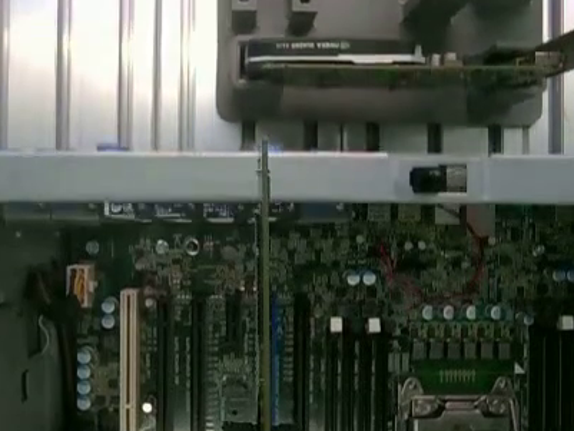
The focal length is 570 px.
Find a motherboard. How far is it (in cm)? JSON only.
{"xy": [407, 308], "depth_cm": 34.1}
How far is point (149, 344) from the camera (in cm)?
33.8
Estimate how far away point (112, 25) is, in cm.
35.8
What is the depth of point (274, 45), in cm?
28.3
